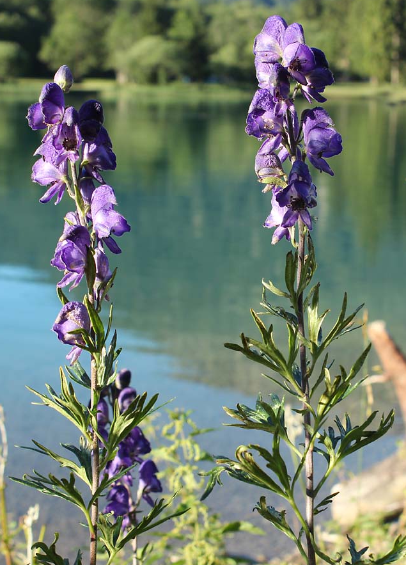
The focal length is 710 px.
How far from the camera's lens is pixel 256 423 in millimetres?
1407

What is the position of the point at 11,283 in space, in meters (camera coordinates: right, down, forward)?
(-2.33, 0.02, 8.65)

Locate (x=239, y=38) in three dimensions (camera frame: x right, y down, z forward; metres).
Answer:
(4.09, -27.32, 78.97)

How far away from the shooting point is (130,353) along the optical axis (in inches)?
251

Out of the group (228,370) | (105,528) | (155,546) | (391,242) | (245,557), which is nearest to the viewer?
(105,528)

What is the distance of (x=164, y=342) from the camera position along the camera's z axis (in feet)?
21.9

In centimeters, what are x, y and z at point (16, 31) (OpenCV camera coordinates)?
(-2087, -2818, 7896)

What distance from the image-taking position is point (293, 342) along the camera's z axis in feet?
4.58

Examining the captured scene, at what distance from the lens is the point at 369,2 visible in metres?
70.0

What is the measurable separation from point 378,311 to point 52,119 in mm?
6629

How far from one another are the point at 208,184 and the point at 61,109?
1548cm

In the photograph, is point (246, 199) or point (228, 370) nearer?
point (228, 370)

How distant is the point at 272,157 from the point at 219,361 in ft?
15.6

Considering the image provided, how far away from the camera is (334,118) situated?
1392 inches

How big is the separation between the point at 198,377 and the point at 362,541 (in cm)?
251

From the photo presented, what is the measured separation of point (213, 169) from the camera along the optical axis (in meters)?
19.0

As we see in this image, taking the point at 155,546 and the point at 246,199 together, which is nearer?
the point at 155,546

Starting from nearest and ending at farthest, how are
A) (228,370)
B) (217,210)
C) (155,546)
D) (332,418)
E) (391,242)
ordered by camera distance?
(155,546)
(332,418)
(228,370)
(391,242)
(217,210)

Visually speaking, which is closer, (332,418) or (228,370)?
(332,418)

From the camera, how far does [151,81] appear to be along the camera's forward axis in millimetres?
75137

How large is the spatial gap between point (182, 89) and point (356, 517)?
7025 cm

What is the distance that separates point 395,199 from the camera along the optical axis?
50.6 ft

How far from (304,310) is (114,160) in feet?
1.71
